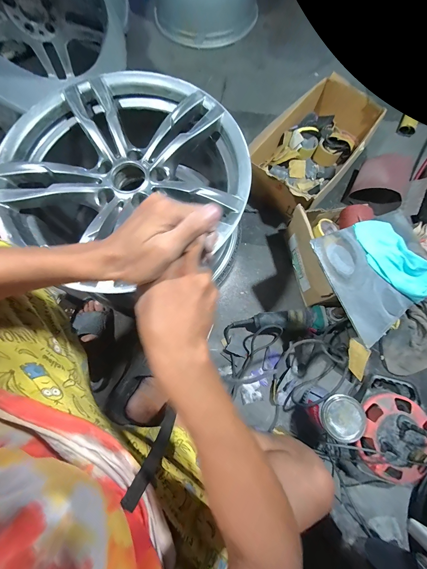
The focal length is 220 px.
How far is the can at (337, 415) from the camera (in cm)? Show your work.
Edges: (307, 388), (361, 438)
Actual span ≈ 19.5 cm
Span in the image = √((361 − 307)² + (438 − 388)²) = 74 px
Depth = focal length × actual span / span in the image = 220 × 19.5 / 74 = 58.0 cm
